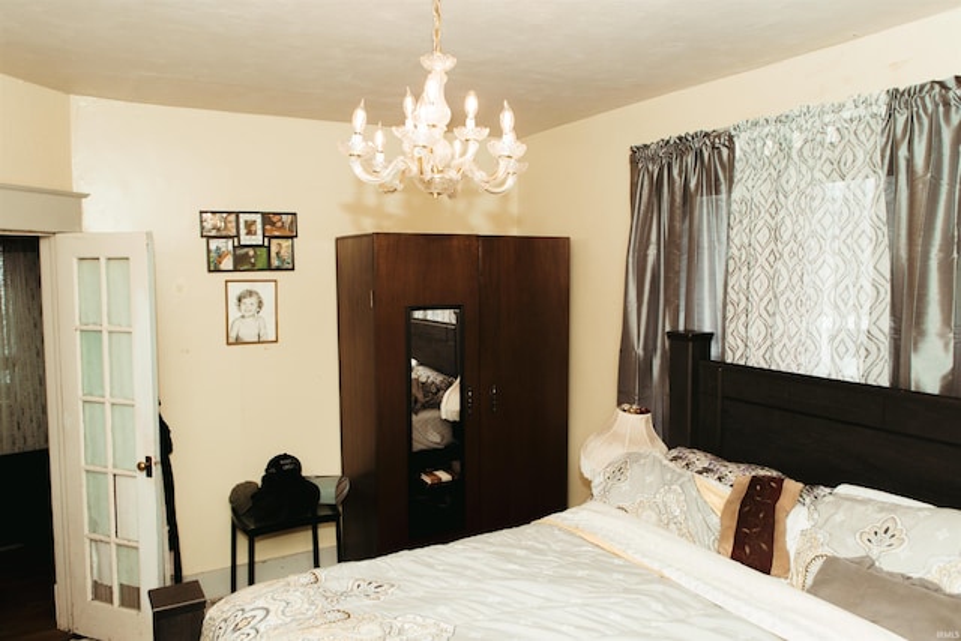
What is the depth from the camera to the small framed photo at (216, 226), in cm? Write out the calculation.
Edges: (199, 224), (237, 224)
Physical span across the line of sight ≈ 21.2 cm
Span in pixels = 237 - 199 = 38 px
Focal length ≈ 660 px
Depth = focal length · physical span / span in pixels = 660 · 21.2 / 38 = 368.2 cm
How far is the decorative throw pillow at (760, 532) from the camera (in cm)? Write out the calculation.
Edges: (771, 474), (757, 571)
Physical span across the line of sight ≈ 34.8 cm
Span in pixels = √((771 - 757)² + (571 - 474)²) = 98 px
Depth = focal length · physical span / span in pixels = 660 · 34.8 / 98 = 234.4 cm
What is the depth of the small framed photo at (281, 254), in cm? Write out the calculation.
Edges: (281, 238), (281, 270)
Physical span across the line of sight ≈ 18.6 cm
Span in pixels = 270 - 238 = 32 px
Depth = focal length · physical span / span in pixels = 660 · 18.6 / 32 = 383.6 cm
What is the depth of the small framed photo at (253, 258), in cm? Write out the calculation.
Edges: (233, 258), (268, 258)
Physical span across the line of sight ≈ 19.8 cm
Span in pixels = 268 - 233 = 35 px
Depth = focal length · physical span / span in pixels = 660 · 19.8 / 35 = 373.4 cm
